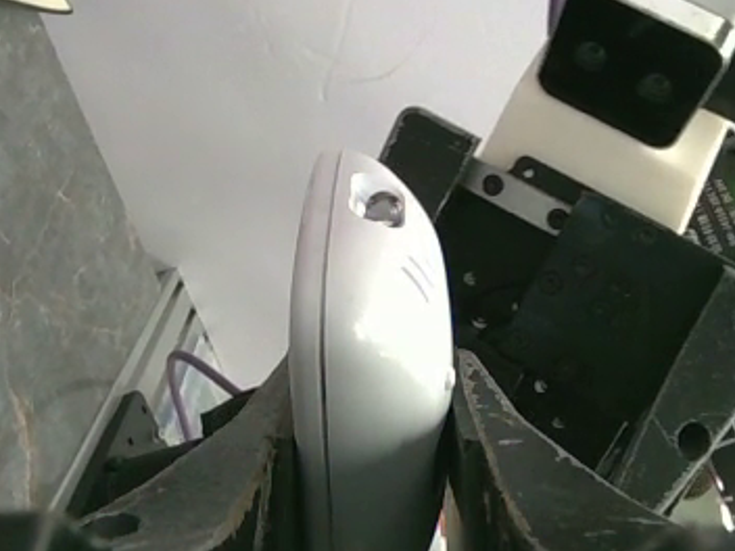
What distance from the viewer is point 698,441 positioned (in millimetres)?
190

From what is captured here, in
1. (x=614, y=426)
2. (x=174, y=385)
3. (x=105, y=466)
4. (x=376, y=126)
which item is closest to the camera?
(x=614, y=426)

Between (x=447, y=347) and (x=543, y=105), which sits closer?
(x=447, y=347)

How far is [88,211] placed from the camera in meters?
0.616

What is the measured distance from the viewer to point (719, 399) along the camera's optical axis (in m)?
0.189

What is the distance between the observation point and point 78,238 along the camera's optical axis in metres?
0.584

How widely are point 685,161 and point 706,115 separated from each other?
0.013 metres

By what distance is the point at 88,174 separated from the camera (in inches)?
25.08

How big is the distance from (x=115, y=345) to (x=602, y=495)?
0.549m

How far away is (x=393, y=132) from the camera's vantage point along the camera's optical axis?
0.686 feet

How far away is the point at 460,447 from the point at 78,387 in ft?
1.516

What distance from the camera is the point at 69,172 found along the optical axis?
602 millimetres

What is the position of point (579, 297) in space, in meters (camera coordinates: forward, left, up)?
(0.213, -0.056, -0.006)

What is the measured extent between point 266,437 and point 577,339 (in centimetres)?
13.1

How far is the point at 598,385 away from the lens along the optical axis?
0.703 ft

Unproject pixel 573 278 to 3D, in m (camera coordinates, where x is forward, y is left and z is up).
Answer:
(0.213, -0.054, -0.001)

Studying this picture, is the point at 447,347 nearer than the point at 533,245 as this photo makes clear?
Yes

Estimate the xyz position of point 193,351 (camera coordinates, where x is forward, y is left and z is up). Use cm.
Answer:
(74.6, 15.7, -6.9)

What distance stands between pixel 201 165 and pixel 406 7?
22.4 cm

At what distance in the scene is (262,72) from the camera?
2.290ft

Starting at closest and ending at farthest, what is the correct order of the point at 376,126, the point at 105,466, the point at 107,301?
the point at 105,466 < the point at 107,301 < the point at 376,126

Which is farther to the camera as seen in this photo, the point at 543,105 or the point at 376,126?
the point at 376,126
